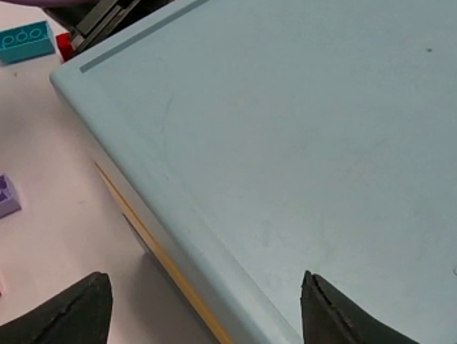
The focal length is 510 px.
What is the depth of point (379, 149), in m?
0.236
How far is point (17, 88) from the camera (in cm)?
58.1
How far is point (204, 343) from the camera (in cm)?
43.7
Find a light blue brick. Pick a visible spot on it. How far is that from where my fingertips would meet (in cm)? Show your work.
Where the fingertips would meet: pixel (205, 285), depth ≈ 14.9 cm
Light blue brick: pixel (31, 41), depth ≈ 58.2 cm
Ahead = object depth − fingertip depth = 58.2 − 14.9 = 43.3 cm
Right of the fingertips ≈ -21.8 cm
Down from the fingertips ≈ -23.1 cm
Total distance = √(ahead² + right² + down²) = √(43.3² + (-21.8)² + (-23.1)²) = 53.7 cm
